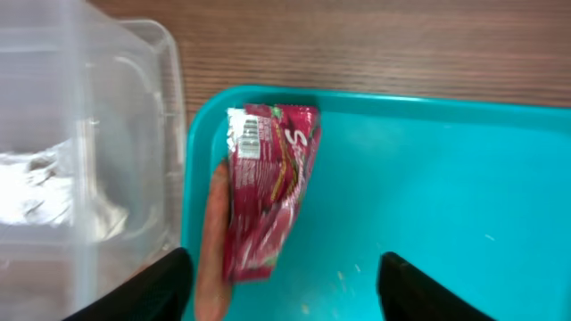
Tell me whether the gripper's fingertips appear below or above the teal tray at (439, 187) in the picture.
below
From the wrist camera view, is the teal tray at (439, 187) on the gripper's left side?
no
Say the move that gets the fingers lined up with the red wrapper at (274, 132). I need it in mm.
left by 8, up by 1
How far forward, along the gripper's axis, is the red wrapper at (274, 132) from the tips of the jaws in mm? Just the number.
120
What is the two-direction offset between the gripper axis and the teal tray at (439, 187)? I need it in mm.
right by 113, down by 38
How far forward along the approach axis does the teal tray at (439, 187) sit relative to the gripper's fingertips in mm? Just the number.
111
